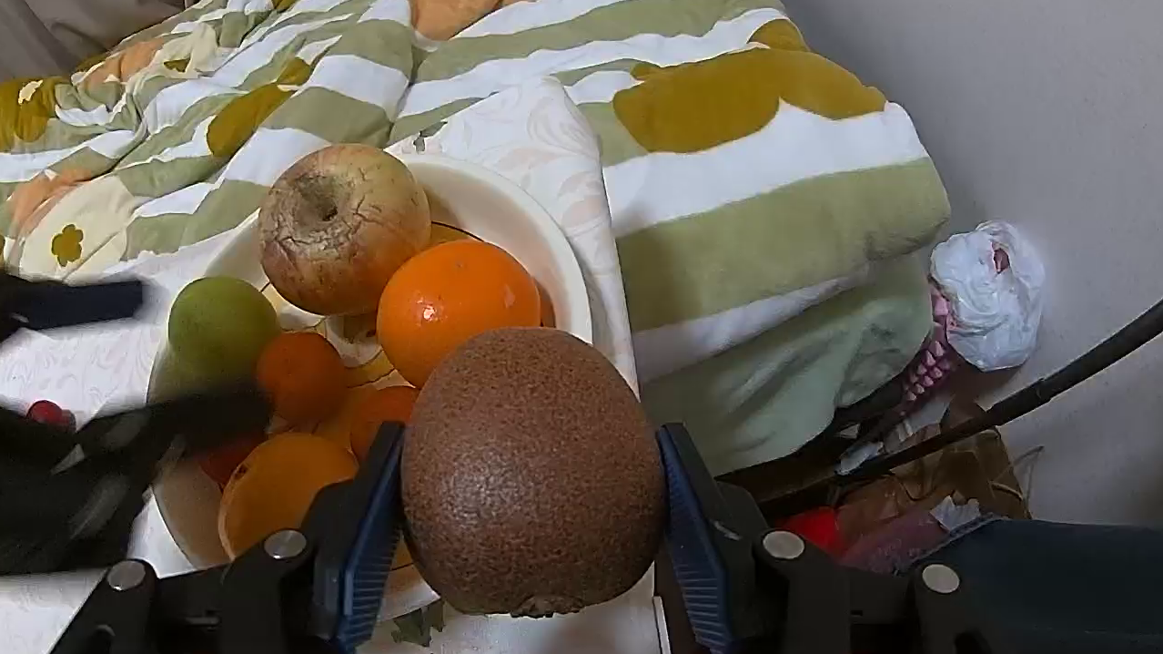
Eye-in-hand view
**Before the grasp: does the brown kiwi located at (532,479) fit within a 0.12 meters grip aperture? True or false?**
true

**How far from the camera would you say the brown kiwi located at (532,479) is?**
~0.091 meters

